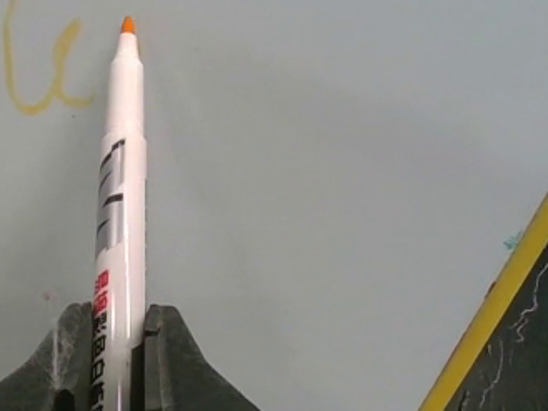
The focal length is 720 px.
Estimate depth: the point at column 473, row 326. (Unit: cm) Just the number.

20.4

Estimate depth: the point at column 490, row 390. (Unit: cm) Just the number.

38.2

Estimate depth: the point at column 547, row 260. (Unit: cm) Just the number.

43.2

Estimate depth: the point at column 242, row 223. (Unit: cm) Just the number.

19.7

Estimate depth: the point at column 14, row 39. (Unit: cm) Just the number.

18.0

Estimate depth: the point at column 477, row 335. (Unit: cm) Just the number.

20.5

